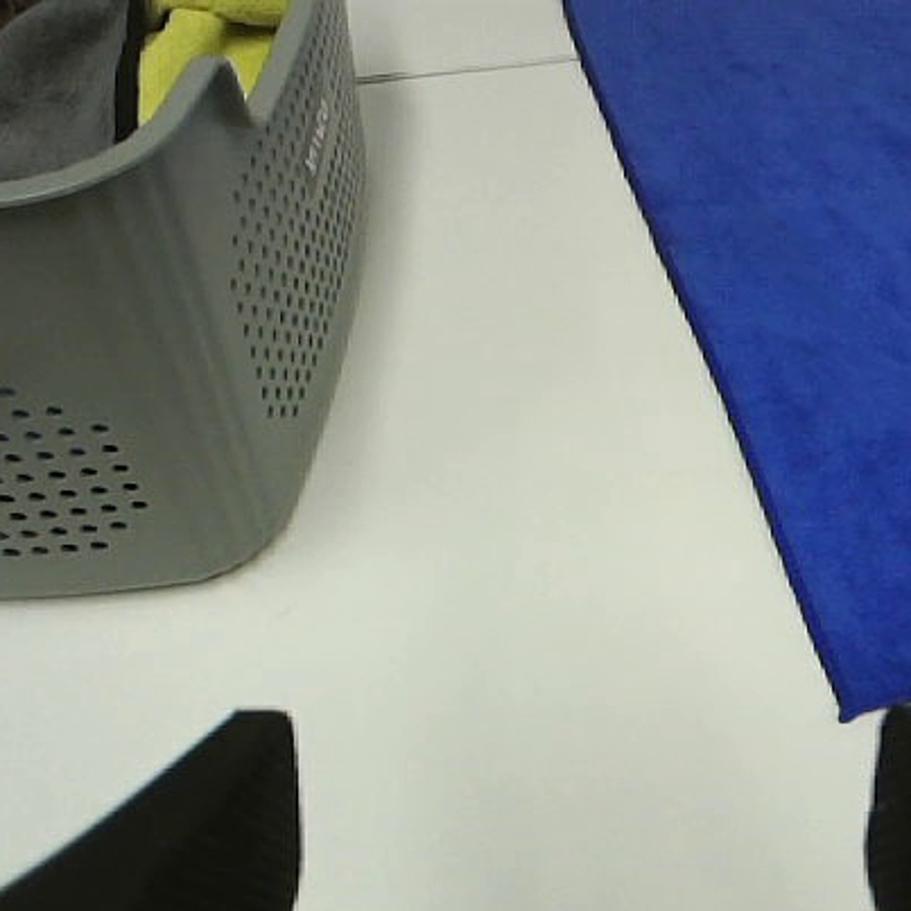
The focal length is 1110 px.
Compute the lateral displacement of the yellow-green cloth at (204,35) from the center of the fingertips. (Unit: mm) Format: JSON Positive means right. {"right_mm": -150}
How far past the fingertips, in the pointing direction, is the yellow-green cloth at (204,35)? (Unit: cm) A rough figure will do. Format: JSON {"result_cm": 40}
